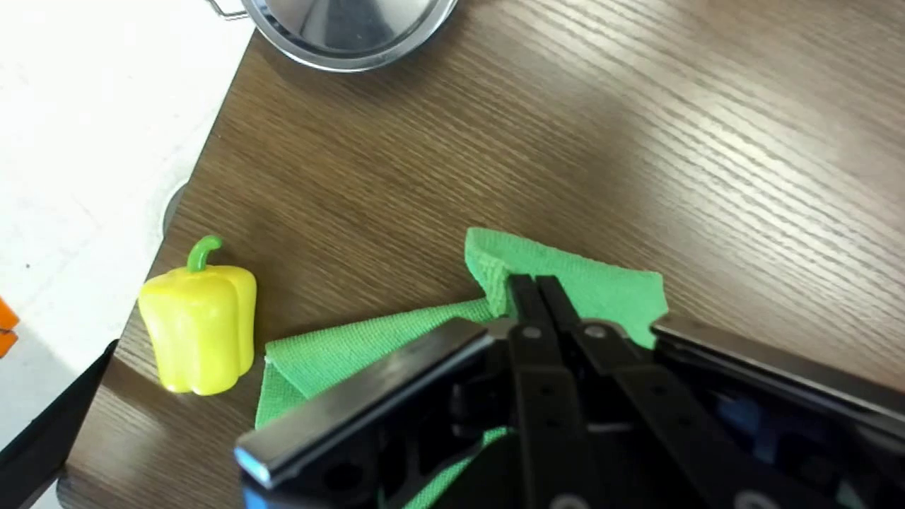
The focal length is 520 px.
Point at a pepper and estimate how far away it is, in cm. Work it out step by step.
Location: (200, 331)
Edge pixels: (186, 260), (225, 391)
Apparent span = √((225 − 186)² + (391 − 260)²) = 137 px
Real span ≈ 6.5 cm
Depth = focal length × real span ÷ apparent span = 520 × 6.5 ÷ 137 = 24.7 cm
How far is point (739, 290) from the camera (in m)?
0.246
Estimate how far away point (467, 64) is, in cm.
24.6
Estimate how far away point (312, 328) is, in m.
0.266
